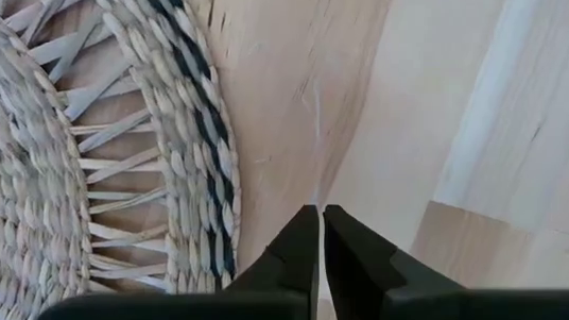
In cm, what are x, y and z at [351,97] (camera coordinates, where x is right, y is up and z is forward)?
(2.6, 2.4, 13.2)

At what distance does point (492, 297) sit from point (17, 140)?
17.9cm

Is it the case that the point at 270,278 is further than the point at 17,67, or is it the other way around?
the point at 17,67

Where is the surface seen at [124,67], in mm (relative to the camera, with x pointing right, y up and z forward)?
(-65, 37, 139)

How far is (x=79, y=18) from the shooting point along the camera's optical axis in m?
0.139

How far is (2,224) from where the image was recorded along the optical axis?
0.498 feet

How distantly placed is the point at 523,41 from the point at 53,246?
20.8 cm

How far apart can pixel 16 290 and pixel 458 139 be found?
20.3 cm

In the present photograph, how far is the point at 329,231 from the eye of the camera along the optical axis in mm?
89

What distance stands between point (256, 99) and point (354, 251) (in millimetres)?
82

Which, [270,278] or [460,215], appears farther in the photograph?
[460,215]

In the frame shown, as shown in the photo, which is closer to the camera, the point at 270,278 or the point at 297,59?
the point at 270,278

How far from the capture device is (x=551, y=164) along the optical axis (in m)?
0.127

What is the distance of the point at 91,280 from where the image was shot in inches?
6.09

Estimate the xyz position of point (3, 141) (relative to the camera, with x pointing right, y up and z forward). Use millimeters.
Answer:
(-122, 8, 148)

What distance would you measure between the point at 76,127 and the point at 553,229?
0.645 ft

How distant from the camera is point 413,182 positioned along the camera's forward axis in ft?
0.438

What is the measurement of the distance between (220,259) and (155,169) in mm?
47

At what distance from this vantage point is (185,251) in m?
0.145

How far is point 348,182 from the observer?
13.5cm

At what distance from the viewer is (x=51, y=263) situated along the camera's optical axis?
0.153 meters
